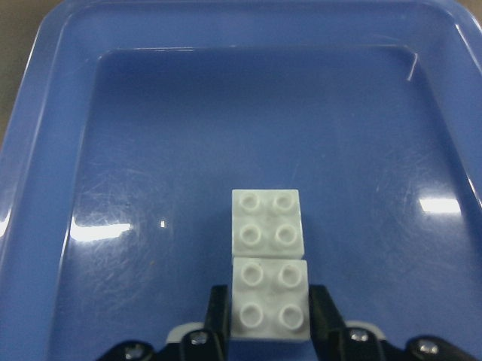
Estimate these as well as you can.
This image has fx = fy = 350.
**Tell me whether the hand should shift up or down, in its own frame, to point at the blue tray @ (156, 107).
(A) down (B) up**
(B) up

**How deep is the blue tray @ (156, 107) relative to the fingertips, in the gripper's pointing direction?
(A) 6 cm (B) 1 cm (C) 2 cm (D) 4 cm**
(A) 6 cm

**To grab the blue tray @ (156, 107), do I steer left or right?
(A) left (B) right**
(A) left

